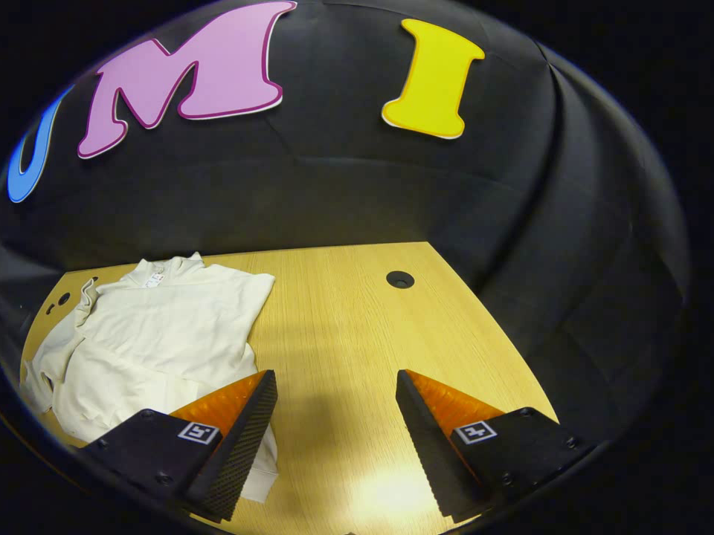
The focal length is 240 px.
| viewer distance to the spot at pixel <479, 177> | 44cm |
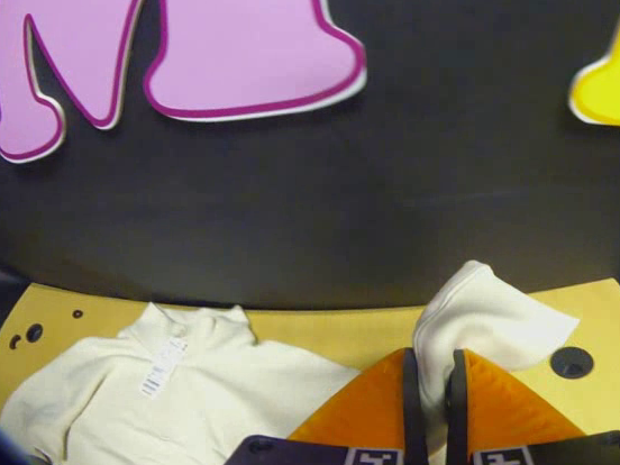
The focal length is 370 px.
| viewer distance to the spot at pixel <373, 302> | 65cm |
